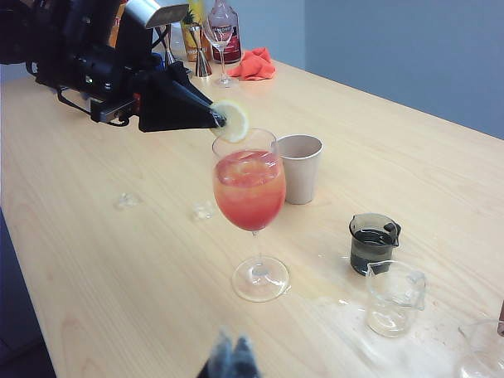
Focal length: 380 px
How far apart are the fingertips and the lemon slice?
31.4 centimetres
